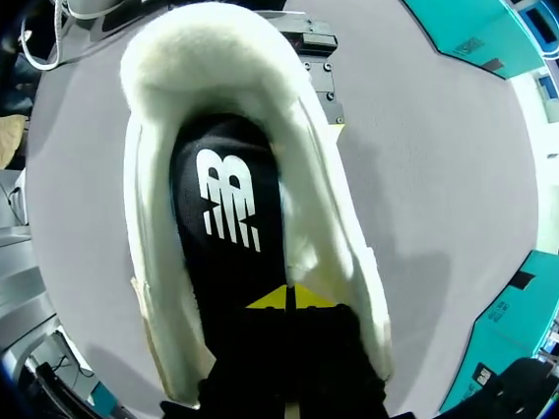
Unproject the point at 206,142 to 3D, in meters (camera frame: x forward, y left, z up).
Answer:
(0.100, 0.038, 0.035)

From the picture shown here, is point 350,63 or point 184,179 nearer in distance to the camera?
point 184,179

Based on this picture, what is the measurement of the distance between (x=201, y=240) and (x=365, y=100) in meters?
0.166

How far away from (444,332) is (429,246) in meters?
0.147

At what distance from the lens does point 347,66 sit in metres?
0.149

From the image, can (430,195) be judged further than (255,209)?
Yes

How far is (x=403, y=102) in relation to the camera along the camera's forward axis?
6.04 inches

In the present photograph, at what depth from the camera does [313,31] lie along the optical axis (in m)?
0.090

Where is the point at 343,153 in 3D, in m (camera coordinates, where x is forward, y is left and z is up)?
(0.153, -0.050, 0.044)

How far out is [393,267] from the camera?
0.161 metres

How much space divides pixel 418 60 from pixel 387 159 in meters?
0.146

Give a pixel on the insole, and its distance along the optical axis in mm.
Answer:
[228, 220], 109 mm

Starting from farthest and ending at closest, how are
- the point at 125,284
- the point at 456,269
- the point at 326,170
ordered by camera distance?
the point at 456,269
the point at 125,284
the point at 326,170

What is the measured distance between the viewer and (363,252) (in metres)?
0.064

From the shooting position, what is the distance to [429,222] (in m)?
0.161

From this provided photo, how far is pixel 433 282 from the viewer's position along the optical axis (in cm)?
16.6

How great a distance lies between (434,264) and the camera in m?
0.165

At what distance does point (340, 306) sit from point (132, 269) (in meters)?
0.172
